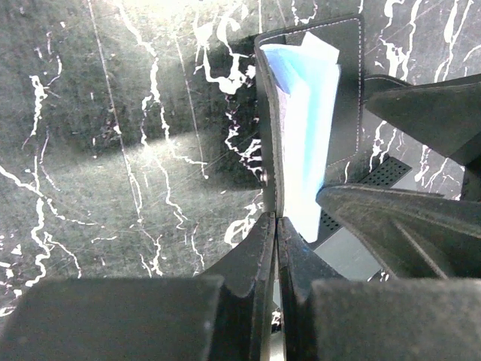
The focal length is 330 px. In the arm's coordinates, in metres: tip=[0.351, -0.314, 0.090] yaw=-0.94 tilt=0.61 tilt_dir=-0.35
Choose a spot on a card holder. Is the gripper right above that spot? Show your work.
Card holder: pixel (340, 31)
Where the gripper would land: (217, 158)
Error right in the image ≈ 0.087 m
Error up in the image ≈ 0.069 m
Image right, in the arm's axes = (cos(yaw), sin(yaw)) = (cos(-0.94), sin(-0.94)) = (0.590, -0.808)
Image up, in the arm's axes = (-sin(yaw), cos(yaw)) = (0.808, 0.590)
Move = error right × image right + error up × image up = 0.087 × (0.590, -0.808) + 0.069 × (0.808, 0.590) = (0.107, -0.030) m
Target = tip + move = (0.351, -0.314) + (0.107, -0.030) = (0.458, -0.344) m
Distance to move = √(0.107² + (-0.030)²) = 0.111 m
Lined up (within 0.02 m)? 0.111 ≥ 0.02, so no
